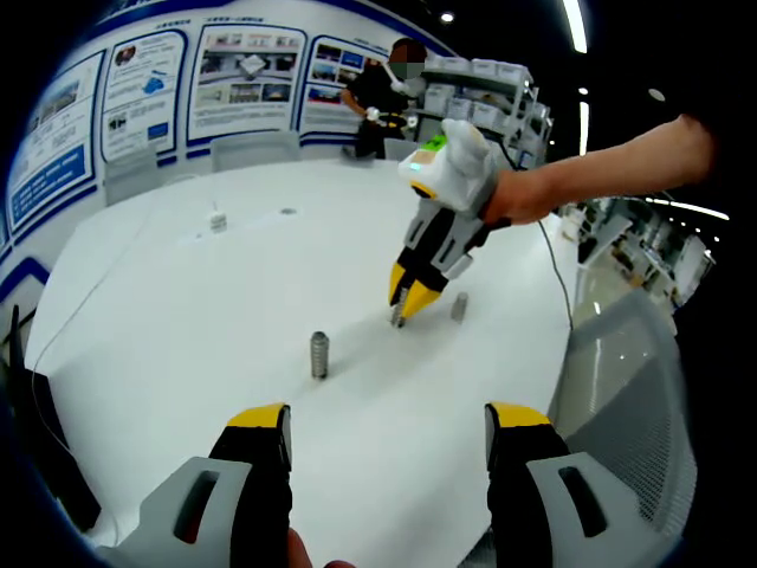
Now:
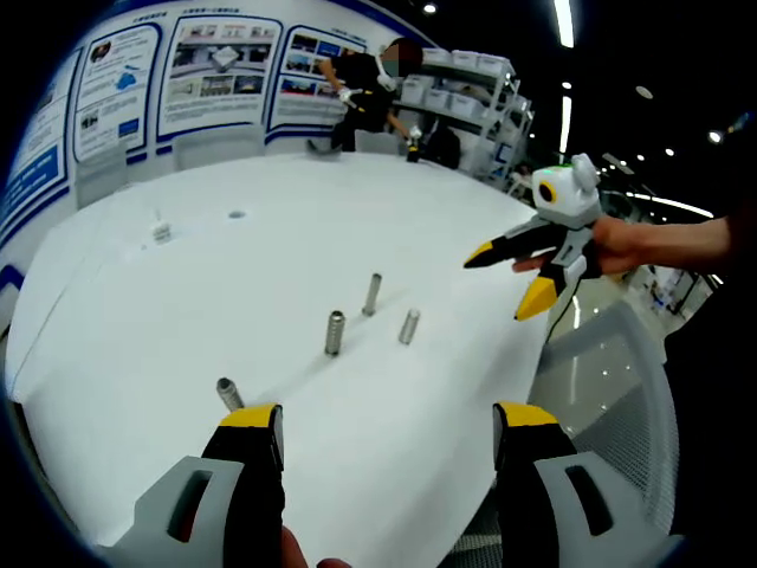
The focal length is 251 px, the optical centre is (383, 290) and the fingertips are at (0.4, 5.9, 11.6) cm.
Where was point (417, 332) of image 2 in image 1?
[466, 313]
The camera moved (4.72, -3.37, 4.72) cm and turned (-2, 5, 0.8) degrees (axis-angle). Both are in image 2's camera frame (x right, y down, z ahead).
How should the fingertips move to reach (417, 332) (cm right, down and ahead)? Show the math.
In image 1: (466, 313)
Lens distortion: small
With the camera's turn undone = (466, 313) rotated by (2, -5, -0.8) degrees = (442, 303)
Shift in y = 303 - 332 = -29 px
Pixels from centre = 303 - 290 = 13 px
Depth = (focal length * move down - pixels from centre * move ahead) / shift = (251 * (-3.37) - 13 * 4.72) / (-29) = (-845.87 - 61.36) / (-29) = -907.23 / (-29) = 31.3 cm
Right of the camera ≈ 4.3 cm
Down from the camera ≈ 5.4 cm
From the fingertips = (right, down, depth) - fingertips = (4.3, 5.4, 31.3) - (0.4, 5.9, 11.6) = (3.9, -0.5, 19.7) cm
Between the fingers? no
